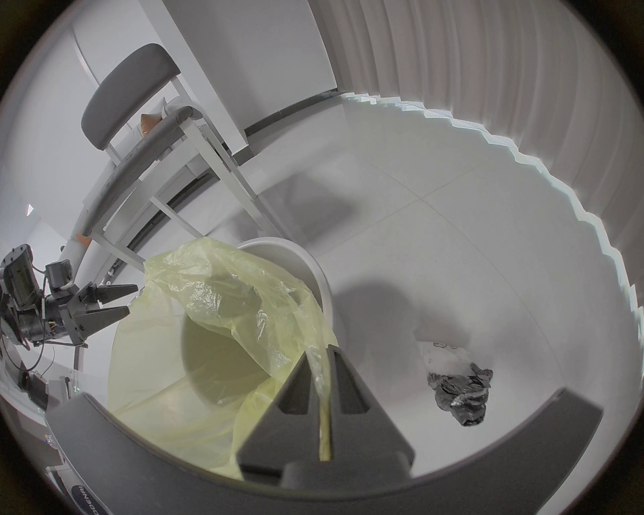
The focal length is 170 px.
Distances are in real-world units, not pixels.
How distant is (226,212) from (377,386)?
2.997 ft

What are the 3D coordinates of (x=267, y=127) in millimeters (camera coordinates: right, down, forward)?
(-540, -1289, 1444)

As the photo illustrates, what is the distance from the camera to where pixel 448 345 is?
26.4 cm

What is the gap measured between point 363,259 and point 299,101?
1.918 metres

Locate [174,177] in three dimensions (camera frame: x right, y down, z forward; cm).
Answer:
(-99.5, -53.9, 89.3)

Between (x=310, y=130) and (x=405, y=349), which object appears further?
(x=310, y=130)

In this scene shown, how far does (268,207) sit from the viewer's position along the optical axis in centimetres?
68.9

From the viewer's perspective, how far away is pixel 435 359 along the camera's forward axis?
246mm

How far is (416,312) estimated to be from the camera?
33.7 centimetres

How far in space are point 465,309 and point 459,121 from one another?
3.525 feet

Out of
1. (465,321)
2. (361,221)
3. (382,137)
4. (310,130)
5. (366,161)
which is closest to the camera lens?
(465,321)

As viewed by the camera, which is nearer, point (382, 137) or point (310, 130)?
point (382, 137)

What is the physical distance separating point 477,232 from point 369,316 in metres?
0.375

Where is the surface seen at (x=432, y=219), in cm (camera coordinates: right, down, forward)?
(31.2, -10.9, 43.7)

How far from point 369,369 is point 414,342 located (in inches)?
4.22

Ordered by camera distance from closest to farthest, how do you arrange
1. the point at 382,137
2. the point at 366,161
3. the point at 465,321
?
the point at 465,321
the point at 366,161
the point at 382,137

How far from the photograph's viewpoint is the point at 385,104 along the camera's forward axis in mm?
1039

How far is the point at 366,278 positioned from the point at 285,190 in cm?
52.3

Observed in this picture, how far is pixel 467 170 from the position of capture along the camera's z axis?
48.6cm

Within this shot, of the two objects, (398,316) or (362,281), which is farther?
(362,281)

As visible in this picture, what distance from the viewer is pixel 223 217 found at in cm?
77.9

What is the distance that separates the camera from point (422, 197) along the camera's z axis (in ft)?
1.586

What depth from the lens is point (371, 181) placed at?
58.6cm
